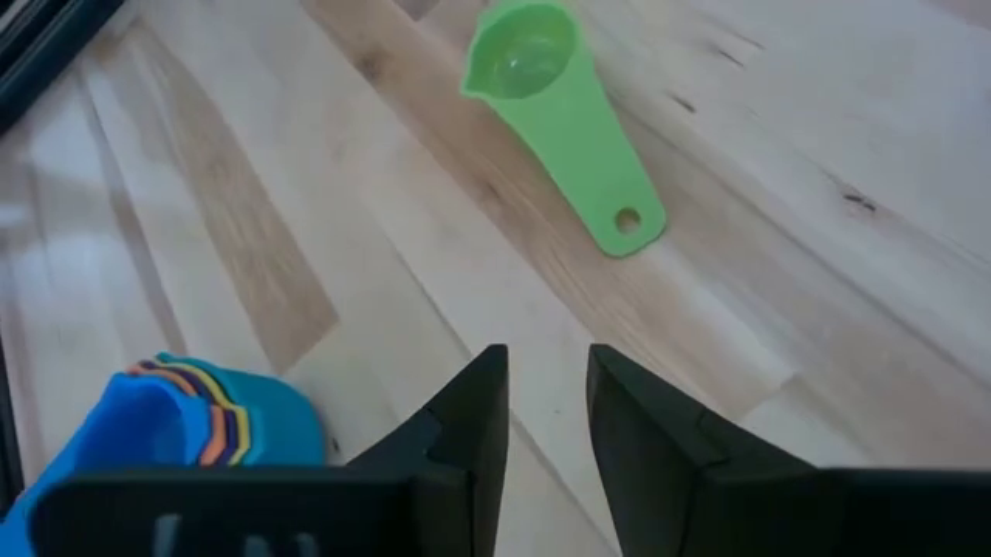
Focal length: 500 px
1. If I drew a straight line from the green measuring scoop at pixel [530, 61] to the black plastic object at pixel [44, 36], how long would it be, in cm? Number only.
46.2
